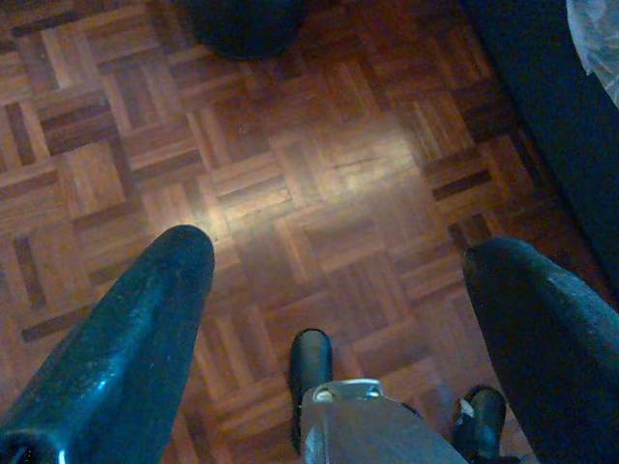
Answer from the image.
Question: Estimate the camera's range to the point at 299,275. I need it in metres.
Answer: The point at 299,275 sits about 0.661 metres away.

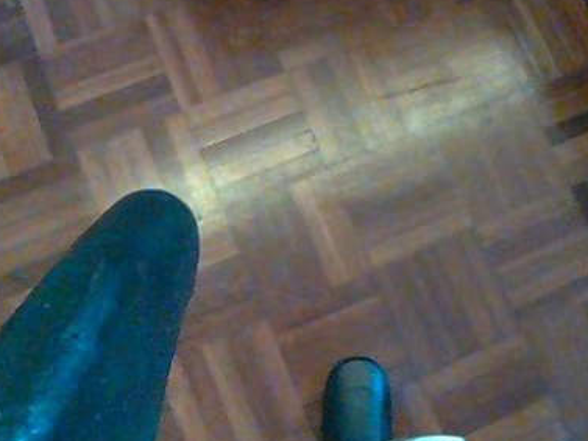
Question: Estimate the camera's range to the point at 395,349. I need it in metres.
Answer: The point at 395,349 sits about 0.651 metres away.

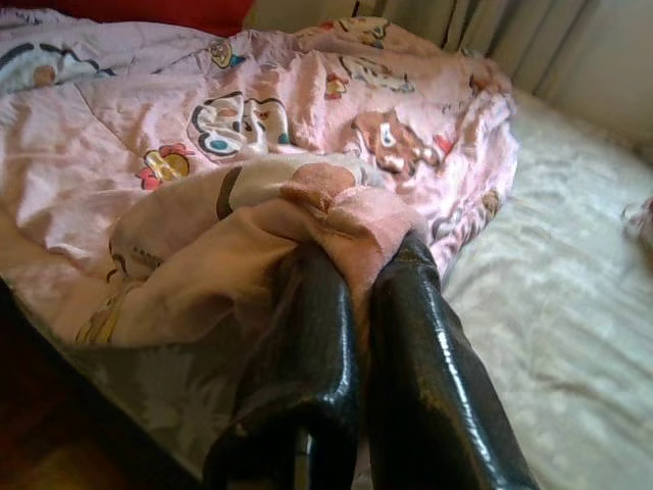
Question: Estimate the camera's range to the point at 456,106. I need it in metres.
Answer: The point at 456,106 sits about 1.042 metres away.

